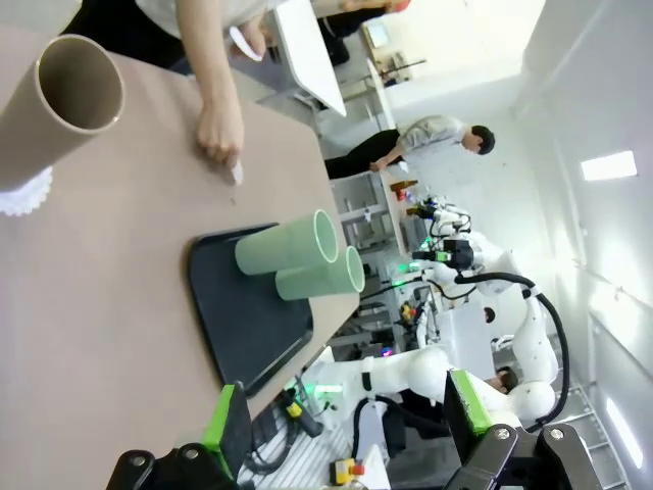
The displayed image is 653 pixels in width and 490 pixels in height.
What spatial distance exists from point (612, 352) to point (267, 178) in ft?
12.279

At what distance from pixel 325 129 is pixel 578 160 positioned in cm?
281.0

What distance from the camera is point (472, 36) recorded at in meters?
4.043

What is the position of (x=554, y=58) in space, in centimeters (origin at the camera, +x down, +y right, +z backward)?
(-188.3, 225.0, -279.7)

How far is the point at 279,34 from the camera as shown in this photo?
117.1 cm

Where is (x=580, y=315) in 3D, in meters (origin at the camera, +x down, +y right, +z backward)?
(0.743, 2.926, -3.517)

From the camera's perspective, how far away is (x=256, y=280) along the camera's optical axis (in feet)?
2.189

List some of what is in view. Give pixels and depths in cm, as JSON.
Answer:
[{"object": "tan cup", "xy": [31, 134], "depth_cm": 19.9}]

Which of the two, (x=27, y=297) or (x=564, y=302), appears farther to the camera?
(x=564, y=302)

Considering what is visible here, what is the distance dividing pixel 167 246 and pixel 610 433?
4.218 metres

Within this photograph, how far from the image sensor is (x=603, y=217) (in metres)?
2.711

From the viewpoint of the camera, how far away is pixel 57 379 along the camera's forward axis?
28.0 cm

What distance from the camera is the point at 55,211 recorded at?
1.052ft

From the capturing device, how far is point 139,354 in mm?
390

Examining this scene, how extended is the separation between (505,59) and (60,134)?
14.275 ft

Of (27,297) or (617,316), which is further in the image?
(617,316)

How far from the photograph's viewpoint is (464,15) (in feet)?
13.199

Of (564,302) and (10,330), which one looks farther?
(564,302)
